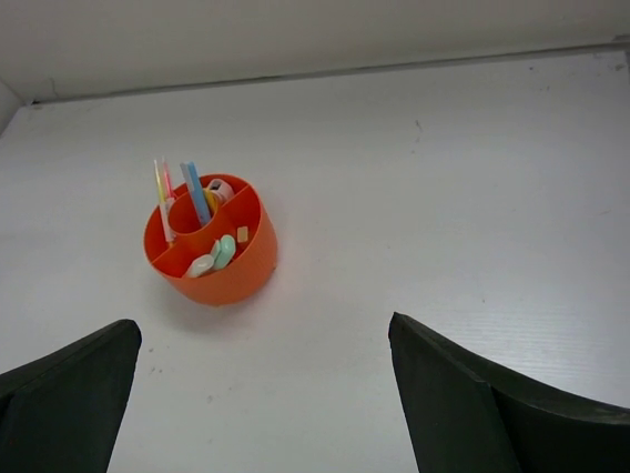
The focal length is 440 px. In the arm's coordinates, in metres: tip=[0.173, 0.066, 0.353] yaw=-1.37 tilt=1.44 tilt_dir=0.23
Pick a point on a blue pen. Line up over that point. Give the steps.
Blue pen: pixel (189, 169)
Going straight down, the gripper lands at: (368, 468)
Offset right in the image ≈ -0.144 m
Offset up in the image ≈ 0.289 m
Image right, in the arm's axes = (cos(yaw), sin(yaw)) = (cos(-1.37), sin(-1.37)) = (0.199, -0.980)
Image up, in the arm's axes = (-sin(yaw), cos(yaw)) = (0.980, 0.199)
Move = offset right × image right + offset up × image up = -0.144 × (0.199, -0.980) + 0.289 × (0.980, 0.199) = (0.255, 0.199) m
New position = tip + move = (0.173, 0.066) + (0.255, 0.199) = (0.428, 0.265) m
Distance to move = √(0.255² + 0.199²) = 0.323 m
Lined up before moving (within 0.02 m)? 0.323 ≥ 0.02, so no
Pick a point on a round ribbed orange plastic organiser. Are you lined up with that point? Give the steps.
Round ribbed orange plastic organiser: pixel (233, 283)
Going straight down, the gripper lands at: (368, 468)
Offset right in the image ≈ -0.121 m
Offset up in the image ≈ 0.189 m
Image right, in the arm's axes = (cos(yaw), sin(yaw)) = (cos(-1.37), sin(-1.37)) = (0.199, -0.980)
Image up, in the arm's axes = (-sin(yaw), cos(yaw)) = (0.980, 0.199)
Move = offset right × image right + offset up × image up = -0.121 × (0.199, -0.980) + 0.189 × (0.980, 0.199) = (0.161, 0.156) m
New position = tip + move = (0.173, 0.066) + (0.161, 0.156) = (0.334, 0.222) m
Distance to move = √(0.161² + 0.156²) = 0.224 m
Lined up (within 0.02 m)? 0.224 ≥ 0.02, so no
